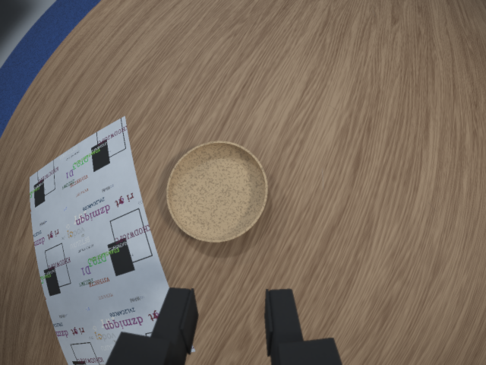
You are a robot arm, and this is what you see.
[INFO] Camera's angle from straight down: 17°
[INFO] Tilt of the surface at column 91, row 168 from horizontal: 0°
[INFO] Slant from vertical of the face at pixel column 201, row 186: 90°
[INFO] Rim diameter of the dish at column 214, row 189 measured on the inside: 97 millimetres
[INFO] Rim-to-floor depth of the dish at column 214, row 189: 14 millimetres
